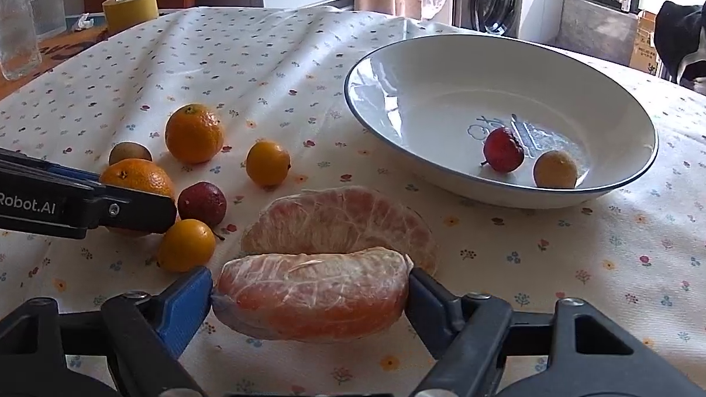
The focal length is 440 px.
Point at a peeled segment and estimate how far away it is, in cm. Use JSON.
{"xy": [327, 296], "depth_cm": 12.5}
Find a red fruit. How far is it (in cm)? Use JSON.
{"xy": [502, 148], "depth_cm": 22.8}
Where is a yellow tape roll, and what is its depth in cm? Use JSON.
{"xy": [132, 8], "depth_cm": 53.8}
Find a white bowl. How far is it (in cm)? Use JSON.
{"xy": [431, 95], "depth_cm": 31.1}
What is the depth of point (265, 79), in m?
0.357
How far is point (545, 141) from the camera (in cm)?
26.0
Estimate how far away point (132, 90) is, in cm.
37.0
